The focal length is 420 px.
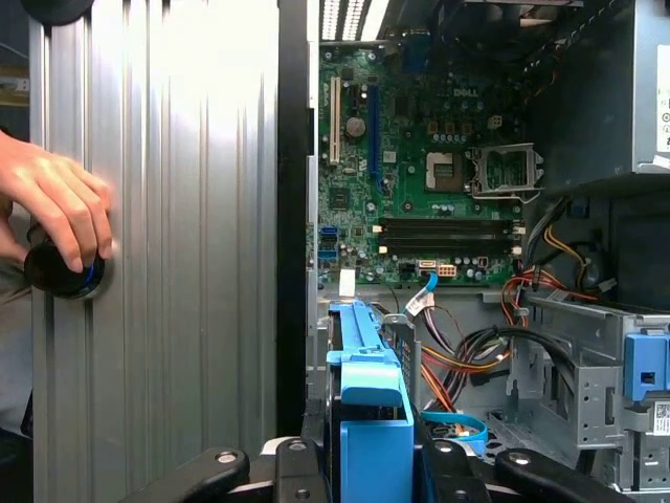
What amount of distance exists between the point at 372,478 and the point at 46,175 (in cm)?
40.1

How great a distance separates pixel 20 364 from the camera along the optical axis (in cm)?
61.5

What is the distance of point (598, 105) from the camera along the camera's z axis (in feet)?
1.110

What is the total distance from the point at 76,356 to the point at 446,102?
18.37 inches

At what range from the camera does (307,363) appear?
277 mm

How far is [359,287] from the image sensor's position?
1.432ft

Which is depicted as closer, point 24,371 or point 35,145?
point 35,145

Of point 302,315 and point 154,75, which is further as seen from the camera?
point 154,75

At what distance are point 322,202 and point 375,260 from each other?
0.264ft

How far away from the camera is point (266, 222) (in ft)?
1.454

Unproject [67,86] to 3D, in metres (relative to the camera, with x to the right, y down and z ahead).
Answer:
(-0.279, -0.178, 0.427)

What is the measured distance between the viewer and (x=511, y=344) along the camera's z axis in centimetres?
40.2

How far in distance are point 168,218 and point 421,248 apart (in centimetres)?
26.8

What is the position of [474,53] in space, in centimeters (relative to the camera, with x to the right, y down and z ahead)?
(12.9, -18.8, 38.1)

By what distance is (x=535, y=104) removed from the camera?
0.430 meters

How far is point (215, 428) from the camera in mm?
441

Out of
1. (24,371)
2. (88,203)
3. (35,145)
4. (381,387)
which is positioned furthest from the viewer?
(24,371)

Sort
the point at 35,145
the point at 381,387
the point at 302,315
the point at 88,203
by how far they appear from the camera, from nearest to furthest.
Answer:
the point at 381,387 < the point at 302,315 < the point at 88,203 < the point at 35,145

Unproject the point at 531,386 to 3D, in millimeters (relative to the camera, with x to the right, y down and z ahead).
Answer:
(193, 127, 405)

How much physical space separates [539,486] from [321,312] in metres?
0.286

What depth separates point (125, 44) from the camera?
16.94 inches

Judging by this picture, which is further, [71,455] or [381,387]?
[71,455]

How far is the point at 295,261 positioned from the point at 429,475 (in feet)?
0.614
